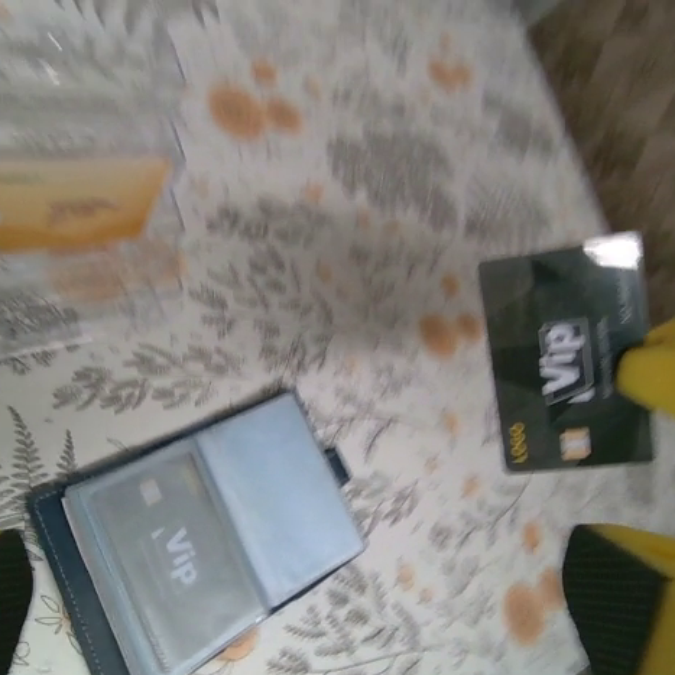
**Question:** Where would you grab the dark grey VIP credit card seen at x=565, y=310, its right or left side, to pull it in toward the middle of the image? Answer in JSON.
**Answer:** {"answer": "left"}

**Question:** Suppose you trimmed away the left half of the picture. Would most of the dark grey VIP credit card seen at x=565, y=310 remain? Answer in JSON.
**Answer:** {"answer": "yes"}

